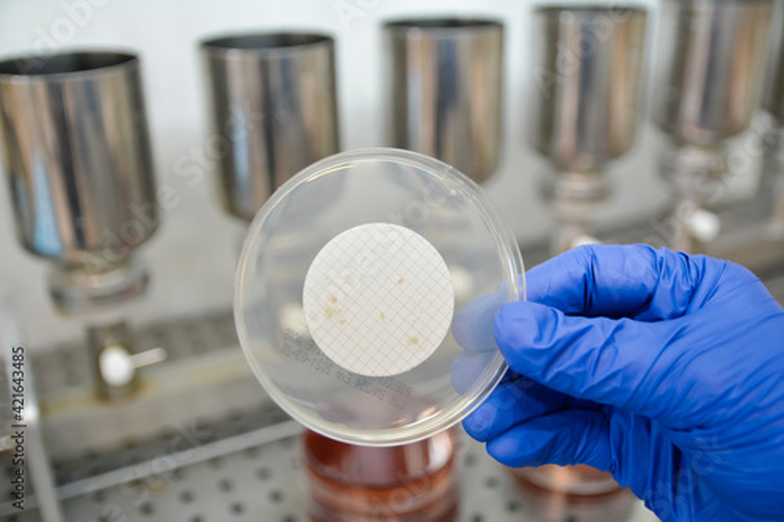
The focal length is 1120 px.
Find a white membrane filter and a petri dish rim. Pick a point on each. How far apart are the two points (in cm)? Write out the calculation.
White membrane filter: pixel (378, 300), depth ≈ 34.7 cm
Petri dish rim: pixel (507, 267), depth ≈ 34.9 cm
Difference across the image ≈ 4.1 cm
Depth difference = 34.9 - 34.7 = 0.2 cm
Straight-line distance = √(difference across the image² + depth difference²) = √(4.1² + 0.2²) = 4.1 cm
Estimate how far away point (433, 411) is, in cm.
35.3
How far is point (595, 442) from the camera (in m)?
0.380
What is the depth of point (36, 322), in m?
0.493
